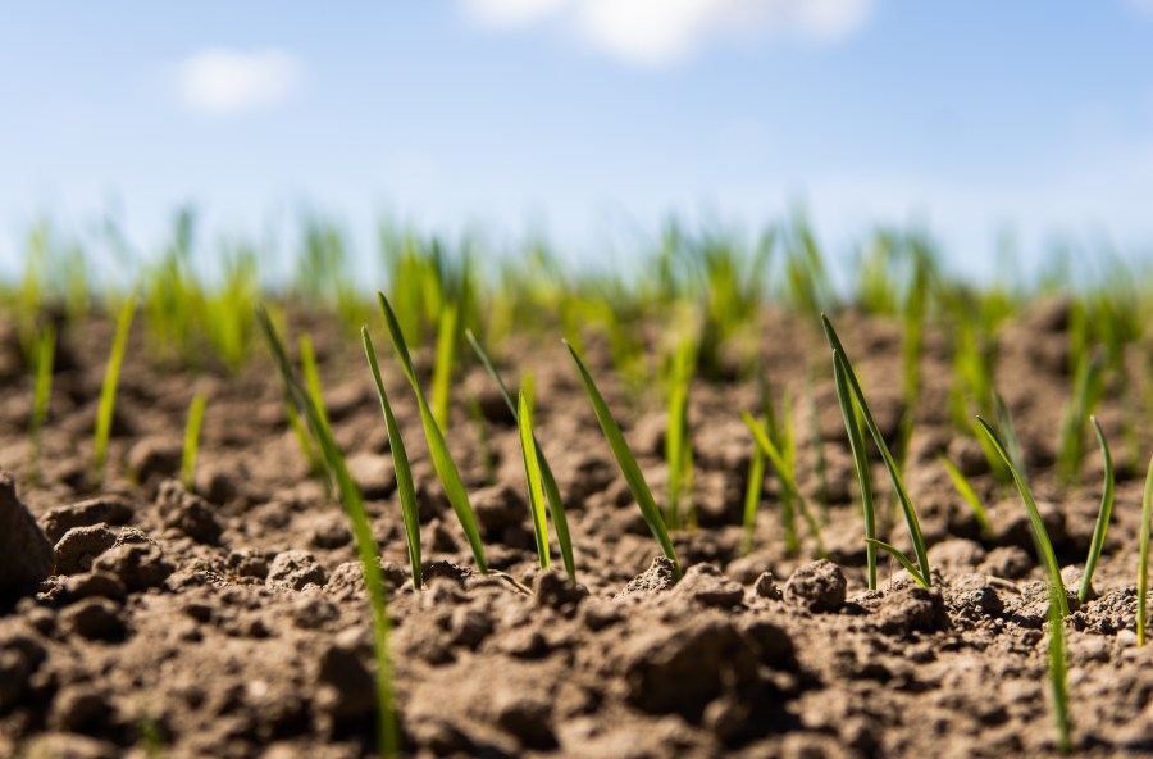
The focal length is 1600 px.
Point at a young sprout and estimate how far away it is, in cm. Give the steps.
Location: (436, 441)
Edge pixels: (379, 292), (484, 572)
Size in the image = √((484 - 379)² + (572 - 292)²) = 299 px
Actual size ≈ 7.0 cm
Distance from the camera = focal length · actual size / size in the image = 1600 · 7.0 / 299 = 37.5 cm
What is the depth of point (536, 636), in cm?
32.4
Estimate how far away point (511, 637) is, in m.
0.33
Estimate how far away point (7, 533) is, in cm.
34.4
